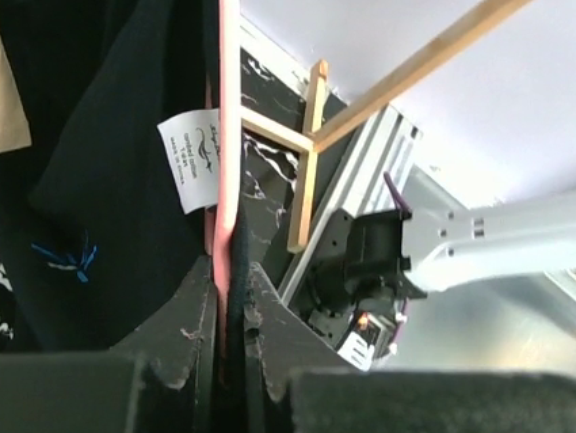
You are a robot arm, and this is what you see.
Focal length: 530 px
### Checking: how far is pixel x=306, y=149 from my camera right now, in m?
It's 0.635 m away.

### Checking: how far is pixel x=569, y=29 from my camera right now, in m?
It's 0.606 m away.

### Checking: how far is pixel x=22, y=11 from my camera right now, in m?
It's 0.466 m away.

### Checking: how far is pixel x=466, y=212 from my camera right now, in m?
It's 0.463 m away.

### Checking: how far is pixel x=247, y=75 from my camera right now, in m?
It's 0.657 m away.

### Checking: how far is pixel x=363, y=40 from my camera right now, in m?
It's 0.717 m away.

